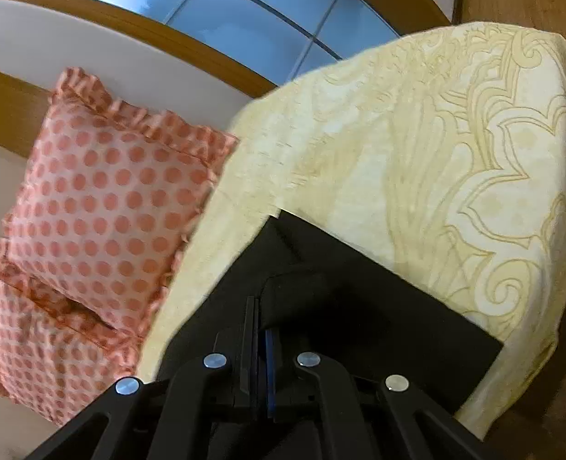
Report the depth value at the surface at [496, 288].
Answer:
approx. 7.7 cm
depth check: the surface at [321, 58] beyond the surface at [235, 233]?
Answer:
yes
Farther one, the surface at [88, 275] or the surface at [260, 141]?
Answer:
the surface at [88, 275]
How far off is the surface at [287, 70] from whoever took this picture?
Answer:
approx. 99.1 cm
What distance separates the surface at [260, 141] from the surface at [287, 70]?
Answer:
approx. 84.4 cm
